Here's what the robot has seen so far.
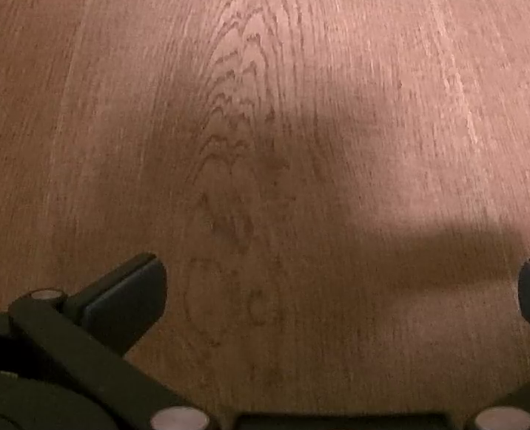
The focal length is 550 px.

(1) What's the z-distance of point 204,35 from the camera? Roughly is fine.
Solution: Close to 26 centimeters.
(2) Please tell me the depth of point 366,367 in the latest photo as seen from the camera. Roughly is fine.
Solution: The camera is 20 centimeters from point 366,367 in the latest photo.
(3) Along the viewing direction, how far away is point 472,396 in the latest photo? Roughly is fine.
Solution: Approximately 19 centimeters.
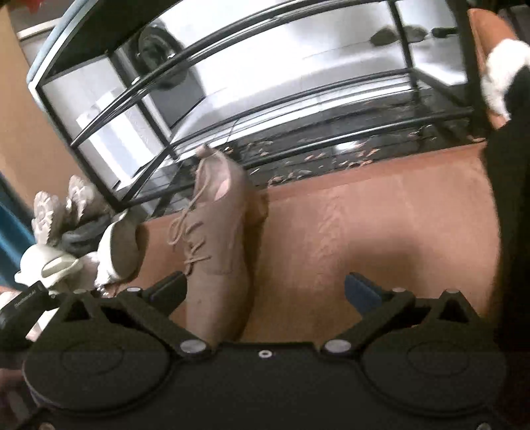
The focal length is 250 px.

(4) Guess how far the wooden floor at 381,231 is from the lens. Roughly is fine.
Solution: 26 centimeters.
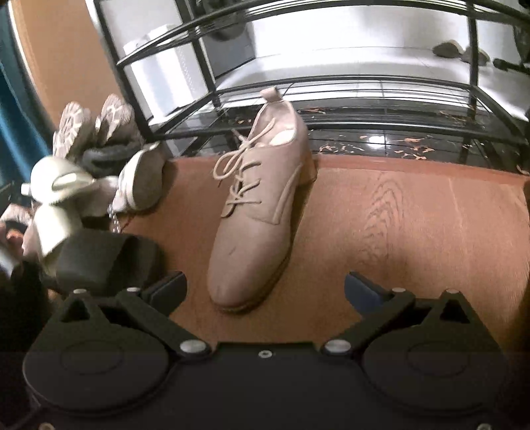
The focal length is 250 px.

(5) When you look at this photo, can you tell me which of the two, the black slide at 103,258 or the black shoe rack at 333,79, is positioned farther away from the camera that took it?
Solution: Farther: the black shoe rack
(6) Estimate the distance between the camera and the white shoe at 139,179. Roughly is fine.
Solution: Approximately 35 centimeters.
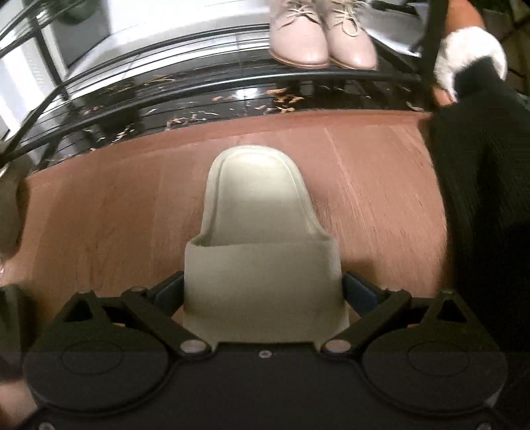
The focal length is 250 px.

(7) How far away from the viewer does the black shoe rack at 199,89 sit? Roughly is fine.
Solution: The black shoe rack at 199,89 sits about 28 centimeters away.
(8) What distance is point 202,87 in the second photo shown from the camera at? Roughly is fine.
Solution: 161 centimeters.
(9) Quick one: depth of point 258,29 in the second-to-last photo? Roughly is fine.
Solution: I'd say 136 centimeters.
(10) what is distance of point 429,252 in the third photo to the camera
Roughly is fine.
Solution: Approximately 21 centimeters.
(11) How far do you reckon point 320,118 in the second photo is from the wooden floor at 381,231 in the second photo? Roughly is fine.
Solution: About 37 centimeters apart.
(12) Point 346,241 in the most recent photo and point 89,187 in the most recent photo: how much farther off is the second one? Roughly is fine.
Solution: 5 centimeters behind.
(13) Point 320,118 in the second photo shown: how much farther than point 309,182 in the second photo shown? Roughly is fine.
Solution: Estimated 16 centimeters.
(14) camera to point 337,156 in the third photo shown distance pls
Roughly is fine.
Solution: About 36 centimeters from the camera.
